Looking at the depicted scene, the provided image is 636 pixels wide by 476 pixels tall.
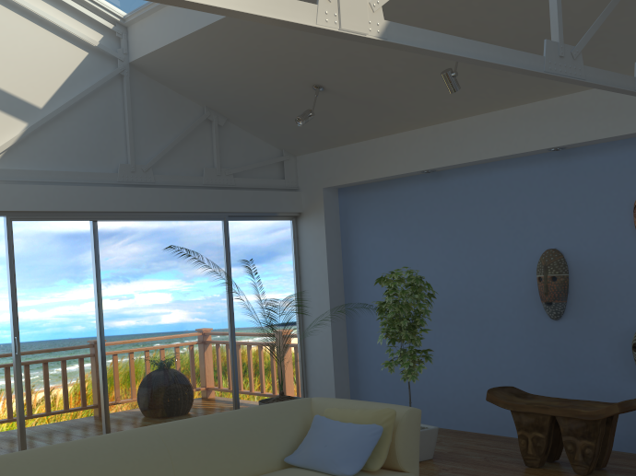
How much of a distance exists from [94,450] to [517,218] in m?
3.88

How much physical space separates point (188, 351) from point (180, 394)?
38 cm

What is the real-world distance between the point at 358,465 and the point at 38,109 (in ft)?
12.9

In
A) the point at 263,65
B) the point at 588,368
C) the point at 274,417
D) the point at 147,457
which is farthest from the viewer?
the point at 263,65

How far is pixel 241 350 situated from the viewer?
7.51 m

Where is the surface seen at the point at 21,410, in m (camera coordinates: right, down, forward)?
(-2.22, 1.29, 5.99)

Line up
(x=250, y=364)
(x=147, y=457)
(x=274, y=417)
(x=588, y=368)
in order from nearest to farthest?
(x=147, y=457) < (x=274, y=417) < (x=588, y=368) < (x=250, y=364)

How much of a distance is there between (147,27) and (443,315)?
341 cm

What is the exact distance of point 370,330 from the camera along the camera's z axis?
762cm

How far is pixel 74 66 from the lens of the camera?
6.57 meters

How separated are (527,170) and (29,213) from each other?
382 cm

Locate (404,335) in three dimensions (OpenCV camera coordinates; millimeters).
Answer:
(605, 688, 5747)

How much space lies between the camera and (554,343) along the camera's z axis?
622 cm

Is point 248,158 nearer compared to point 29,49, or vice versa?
point 29,49

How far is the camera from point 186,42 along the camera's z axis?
633cm

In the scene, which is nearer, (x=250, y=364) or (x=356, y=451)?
(x=356, y=451)

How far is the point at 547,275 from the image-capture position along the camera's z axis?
242 inches

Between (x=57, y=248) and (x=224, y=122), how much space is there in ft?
6.57

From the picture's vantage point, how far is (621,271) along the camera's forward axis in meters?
5.83

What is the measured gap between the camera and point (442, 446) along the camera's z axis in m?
6.31

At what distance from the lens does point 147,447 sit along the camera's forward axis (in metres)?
4.00

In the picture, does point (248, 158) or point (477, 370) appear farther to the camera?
point (248, 158)

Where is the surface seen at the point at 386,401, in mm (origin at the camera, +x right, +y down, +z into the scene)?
(631, 1509, 7479)
